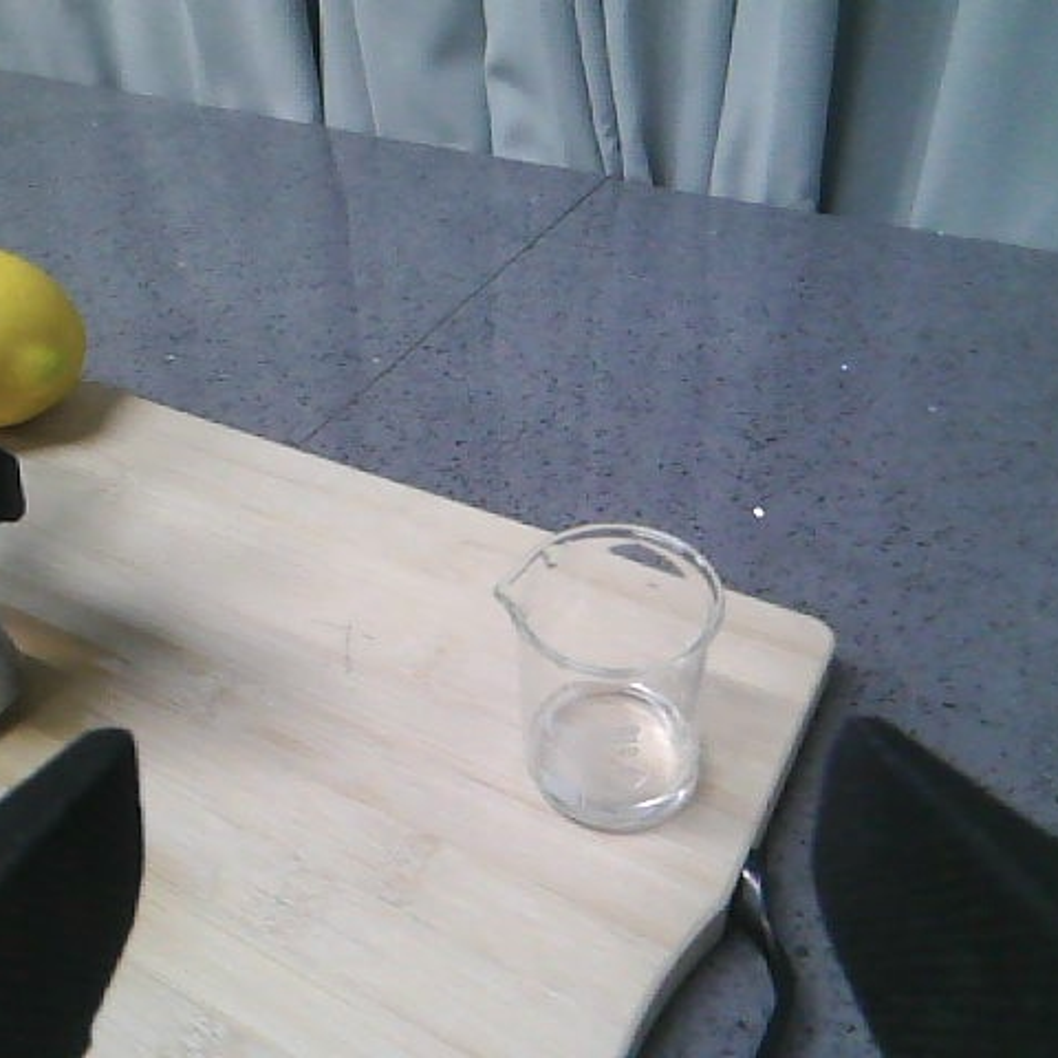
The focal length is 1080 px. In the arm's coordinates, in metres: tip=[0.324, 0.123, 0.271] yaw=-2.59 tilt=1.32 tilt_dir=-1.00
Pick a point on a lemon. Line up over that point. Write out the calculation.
Lemon: at (18, 336)
Going straight down, the gripper lands: below the picture
Error right in the picture ≈ -0.166 m
Error up in the picture ≈ 0.266 m
Picture right, in the arm's axes = (cos(yaw), sin(yaw)) = (cos(-2.59), sin(-2.59)) = (-0.852, -0.524)
Picture up, in the arm's axes = (-sin(yaw), cos(yaw)) = (0.524, -0.852)
Move = error right · picture right + error up · picture up = -0.166 · (-0.852, -0.524) + 0.266 · (0.524, -0.852) = (0.281, -0.140) m
Goal = tip + move = (0.324, 0.123) + (0.281, -0.140) = (0.605, -0.017) m
Distance to move = √(0.281² + (-0.140)²) = 0.314 m
Lined up before the move (within 0.02 m)? 0.314 ≥ 0.02, so no
